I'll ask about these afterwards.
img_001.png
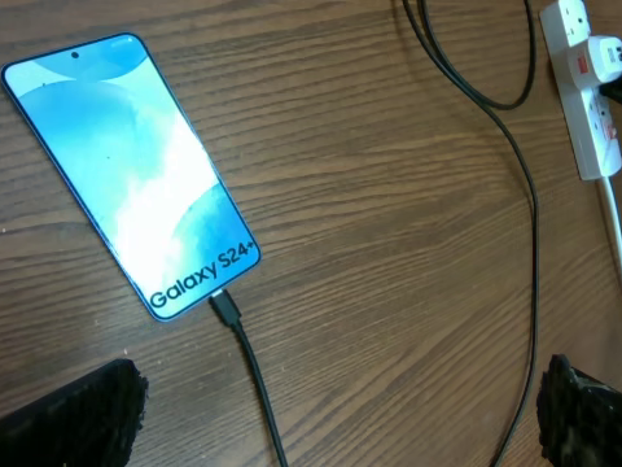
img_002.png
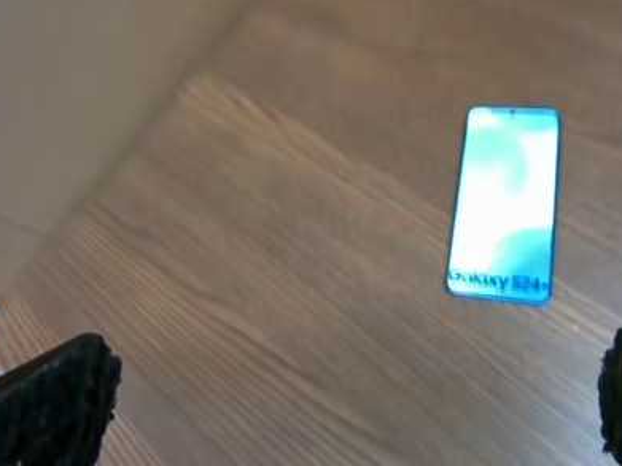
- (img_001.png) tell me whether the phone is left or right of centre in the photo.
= left
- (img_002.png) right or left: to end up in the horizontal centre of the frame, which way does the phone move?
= left
